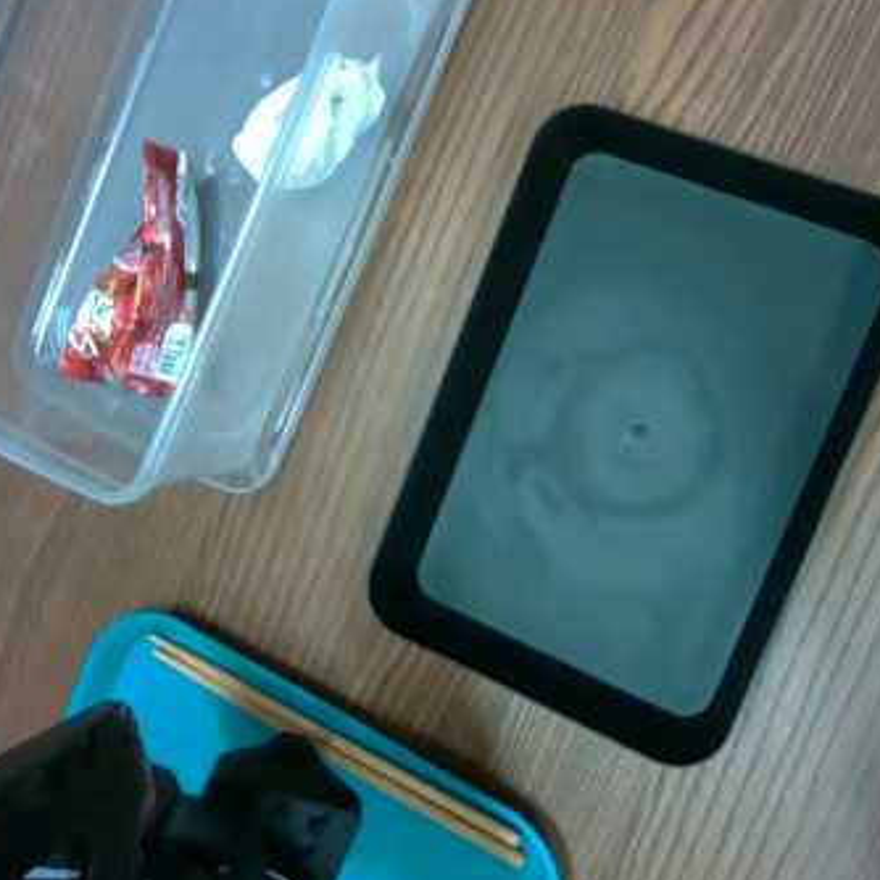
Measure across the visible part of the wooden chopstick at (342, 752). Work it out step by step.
Physical size ≈ 24.1 cm
Opposite edges: (153, 647), (523, 853)
Apparent size = √((523 - 153)² + (853 - 647)²) = 423 px
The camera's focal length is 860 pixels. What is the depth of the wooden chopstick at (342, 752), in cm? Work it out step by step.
Distance from the camera = focal length × physical size / apparent size = 860 × 24.1 / 423 = 49.0 cm
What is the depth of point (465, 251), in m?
0.453
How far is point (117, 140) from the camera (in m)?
0.497
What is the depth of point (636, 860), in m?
0.435
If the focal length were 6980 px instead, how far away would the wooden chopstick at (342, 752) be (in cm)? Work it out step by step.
Distance from the camera = focal length × physical size / apparent size = 6980 × 24.1 / 423 = 397.7 cm
